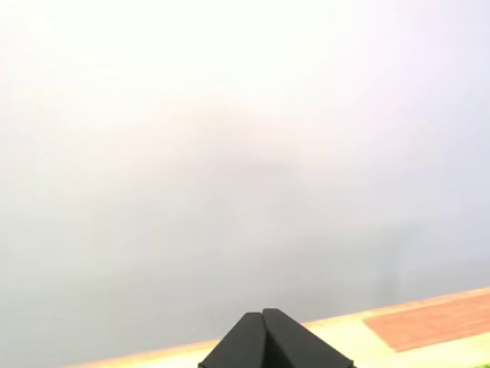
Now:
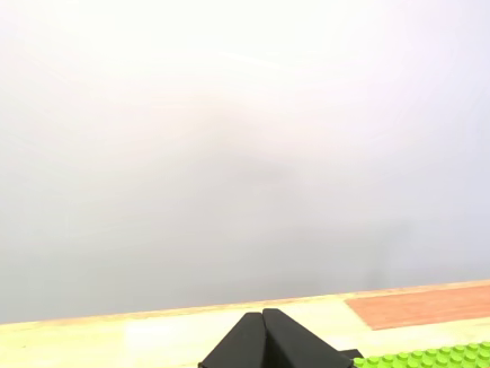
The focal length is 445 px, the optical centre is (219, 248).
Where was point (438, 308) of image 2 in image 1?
[464, 320]
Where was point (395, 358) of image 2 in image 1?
out of view
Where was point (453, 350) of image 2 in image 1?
out of view
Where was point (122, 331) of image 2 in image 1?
out of view
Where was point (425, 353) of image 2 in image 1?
out of view
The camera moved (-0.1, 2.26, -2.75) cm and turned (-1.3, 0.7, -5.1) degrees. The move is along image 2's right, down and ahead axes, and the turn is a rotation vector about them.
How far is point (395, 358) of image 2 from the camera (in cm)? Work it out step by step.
Same point in image 1: out of view, so can't triangulate
Depth ≈ 43.5 cm
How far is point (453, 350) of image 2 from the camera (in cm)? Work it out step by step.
Same point in image 1: out of view, so can't triangulate
Depth ≈ 44.9 cm
